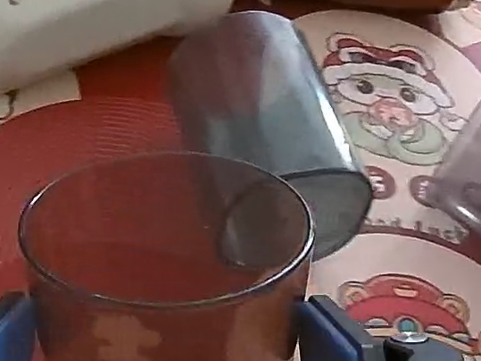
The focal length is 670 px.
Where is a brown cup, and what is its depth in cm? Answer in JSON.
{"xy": [164, 330], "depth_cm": 11.5}
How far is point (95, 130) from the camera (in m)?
0.32
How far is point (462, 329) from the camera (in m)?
0.25
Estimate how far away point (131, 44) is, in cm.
33.4
